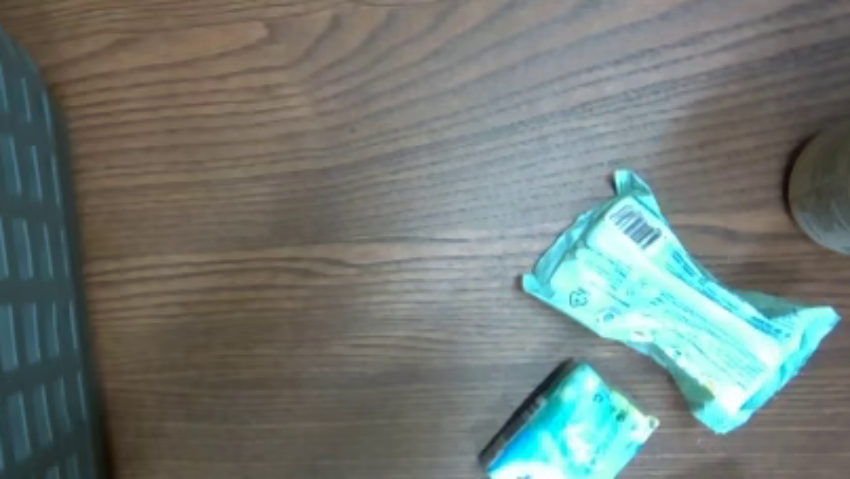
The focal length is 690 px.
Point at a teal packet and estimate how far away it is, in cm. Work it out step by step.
Location: (732, 340)
Edge pixels: (573, 221), (788, 381)
Size in the image = √((788 - 573)² + (381 - 221)²) = 268 px
Actual size ≈ 12.5 cm
Distance = focal length × actual size / size in the image = 690 × 12.5 / 268 = 32.2 cm
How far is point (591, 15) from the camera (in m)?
0.35
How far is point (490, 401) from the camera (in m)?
0.37
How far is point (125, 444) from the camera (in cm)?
39.7
